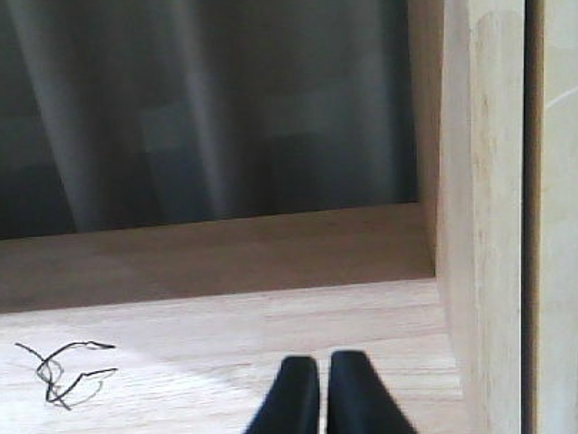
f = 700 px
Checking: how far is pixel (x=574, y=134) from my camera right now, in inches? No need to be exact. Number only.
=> 10
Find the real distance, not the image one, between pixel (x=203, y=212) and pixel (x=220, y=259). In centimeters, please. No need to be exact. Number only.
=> 14
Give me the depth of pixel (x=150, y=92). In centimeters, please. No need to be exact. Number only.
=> 64
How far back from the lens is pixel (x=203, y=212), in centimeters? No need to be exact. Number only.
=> 67
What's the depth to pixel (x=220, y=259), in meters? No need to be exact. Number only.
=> 0.54
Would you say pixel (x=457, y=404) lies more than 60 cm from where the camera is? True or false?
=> False.
